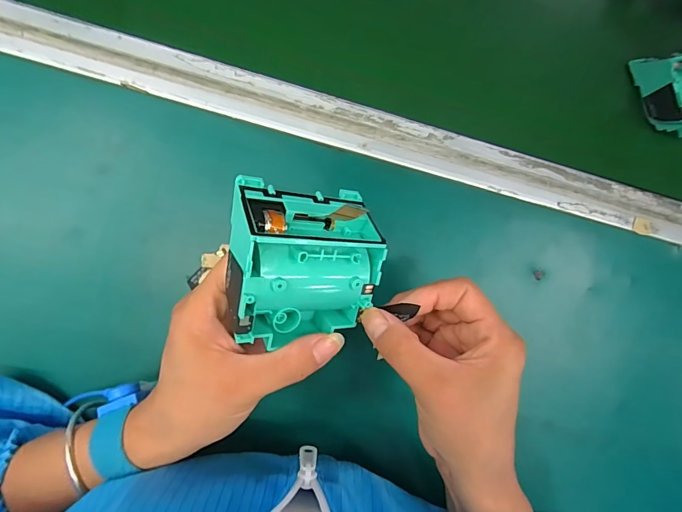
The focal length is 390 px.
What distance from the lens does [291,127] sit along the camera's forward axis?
1.022 ft

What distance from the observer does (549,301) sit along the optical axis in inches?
12.54

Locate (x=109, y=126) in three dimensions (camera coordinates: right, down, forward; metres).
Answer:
(-0.165, -0.093, 0.298)

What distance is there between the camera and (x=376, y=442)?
0.30m

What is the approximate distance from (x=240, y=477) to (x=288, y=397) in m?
0.09

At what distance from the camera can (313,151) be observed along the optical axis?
31.5cm

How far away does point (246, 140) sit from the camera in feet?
1.02

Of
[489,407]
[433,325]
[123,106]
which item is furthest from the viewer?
[123,106]

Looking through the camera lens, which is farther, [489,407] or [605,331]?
[605,331]

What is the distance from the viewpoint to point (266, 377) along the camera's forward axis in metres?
0.20

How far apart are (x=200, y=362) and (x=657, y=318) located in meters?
0.39

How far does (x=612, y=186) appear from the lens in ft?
1.07

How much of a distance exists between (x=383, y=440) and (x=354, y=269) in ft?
0.55

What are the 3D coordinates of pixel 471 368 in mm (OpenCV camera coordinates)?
(69, 59, 200)

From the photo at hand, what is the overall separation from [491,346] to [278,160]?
0.21 meters

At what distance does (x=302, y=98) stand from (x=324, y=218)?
0.15 metres

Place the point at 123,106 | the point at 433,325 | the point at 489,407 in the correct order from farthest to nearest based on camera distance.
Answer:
the point at 123,106, the point at 433,325, the point at 489,407

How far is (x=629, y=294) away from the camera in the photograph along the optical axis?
0.33 metres

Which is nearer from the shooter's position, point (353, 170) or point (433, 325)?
point (433, 325)

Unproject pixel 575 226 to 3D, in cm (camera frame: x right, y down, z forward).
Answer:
(20.0, -2.5, 31.7)

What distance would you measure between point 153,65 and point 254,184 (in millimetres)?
179

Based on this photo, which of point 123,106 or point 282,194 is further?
point 123,106

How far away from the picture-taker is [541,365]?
318 millimetres
